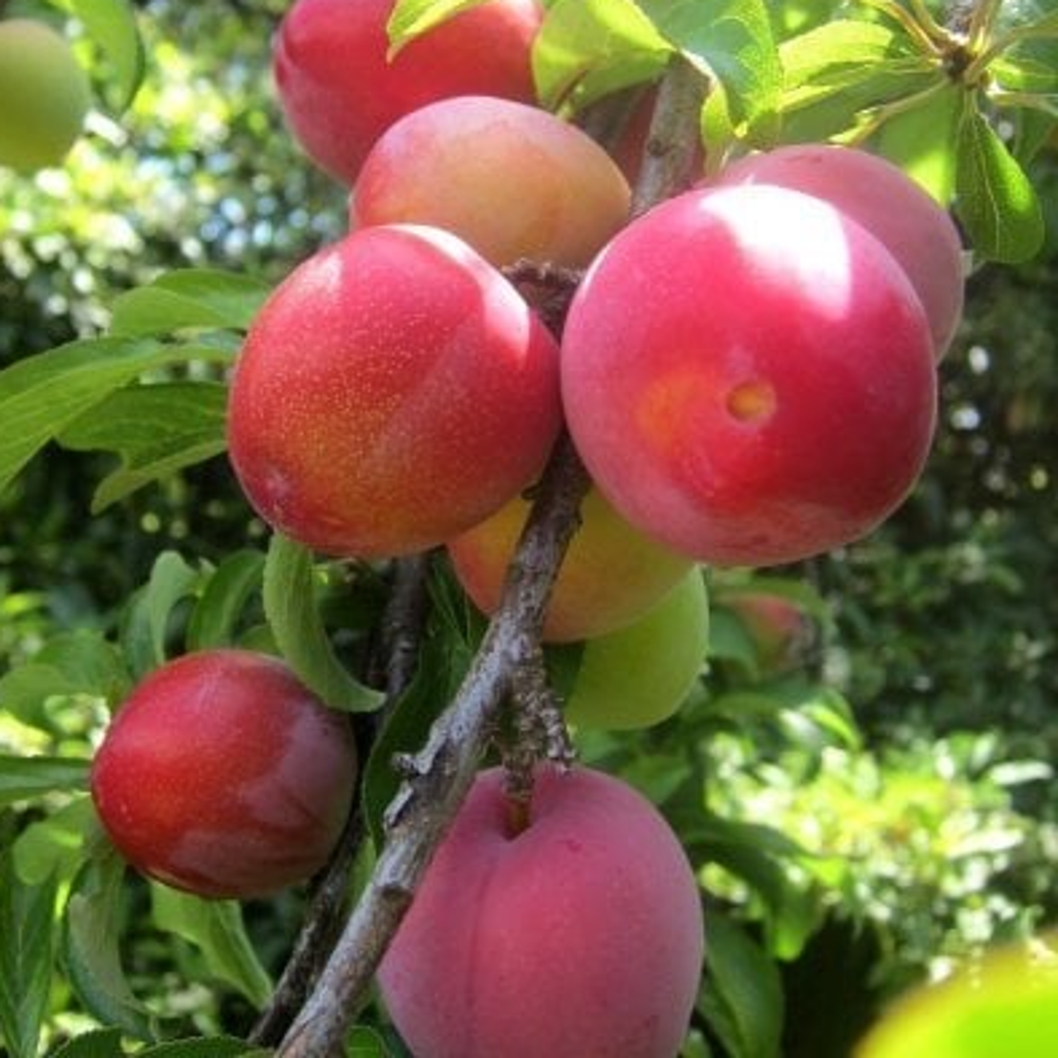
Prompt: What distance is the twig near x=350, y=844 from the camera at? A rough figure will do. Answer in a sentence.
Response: The depth at the twig near x=350, y=844 is 406 millimetres.

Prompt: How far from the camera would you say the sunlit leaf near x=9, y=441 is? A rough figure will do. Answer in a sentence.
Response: The photo places the sunlit leaf near x=9, y=441 at a depth of 403 millimetres.

